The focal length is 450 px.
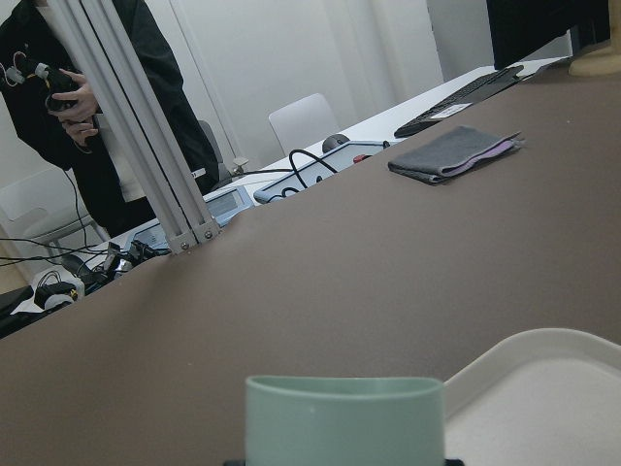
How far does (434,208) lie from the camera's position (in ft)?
1.491

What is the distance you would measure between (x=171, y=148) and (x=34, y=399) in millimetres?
305

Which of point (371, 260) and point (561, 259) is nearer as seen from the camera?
point (561, 259)

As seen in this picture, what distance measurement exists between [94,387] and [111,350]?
0.051 m

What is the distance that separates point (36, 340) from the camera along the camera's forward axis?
0.500 metres

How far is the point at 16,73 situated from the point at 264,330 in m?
1.005

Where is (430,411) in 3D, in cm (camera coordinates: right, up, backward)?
(3.7, -5.4, -13.9)

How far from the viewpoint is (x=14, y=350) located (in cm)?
49.8

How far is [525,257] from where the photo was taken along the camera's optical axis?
1.081 ft

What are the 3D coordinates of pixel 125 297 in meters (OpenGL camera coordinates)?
(-0.214, -0.071, -0.521)

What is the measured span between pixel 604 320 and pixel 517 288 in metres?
0.057

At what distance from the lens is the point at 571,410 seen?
208 mm

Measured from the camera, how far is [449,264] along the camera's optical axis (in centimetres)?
35.5

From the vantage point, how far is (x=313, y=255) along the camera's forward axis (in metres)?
0.452

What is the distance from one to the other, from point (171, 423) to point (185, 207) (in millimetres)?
325

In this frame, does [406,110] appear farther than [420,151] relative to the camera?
Yes

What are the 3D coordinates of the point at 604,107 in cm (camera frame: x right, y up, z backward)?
(35.6, 15.6, -54.4)

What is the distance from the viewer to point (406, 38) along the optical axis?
2266mm

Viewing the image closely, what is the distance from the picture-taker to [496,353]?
0.238 meters

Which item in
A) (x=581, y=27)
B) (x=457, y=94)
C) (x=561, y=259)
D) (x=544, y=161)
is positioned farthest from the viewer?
(x=457, y=94)

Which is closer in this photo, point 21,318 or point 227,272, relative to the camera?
point 227,272

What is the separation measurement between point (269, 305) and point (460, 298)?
0.534 ft

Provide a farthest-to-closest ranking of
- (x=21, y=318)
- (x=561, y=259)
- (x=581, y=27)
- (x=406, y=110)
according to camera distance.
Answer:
(x=406, y=110) > (x=581, y=27) > (x=21, y=318) > (x=561, y=259)
